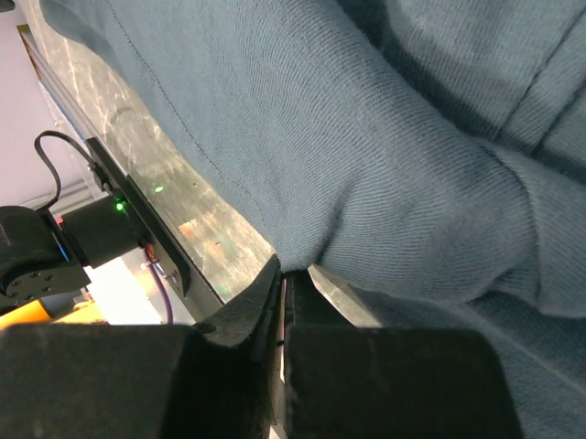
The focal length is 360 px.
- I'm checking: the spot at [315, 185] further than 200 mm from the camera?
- No
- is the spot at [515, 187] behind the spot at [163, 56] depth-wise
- No
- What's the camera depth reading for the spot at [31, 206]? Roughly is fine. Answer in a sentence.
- The camera sees the spot at [31, 206] at a depth of 627 mm.
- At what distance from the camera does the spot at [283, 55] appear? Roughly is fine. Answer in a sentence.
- Judging by eye, the spot at [283, 55] is 77 mm from the camera.
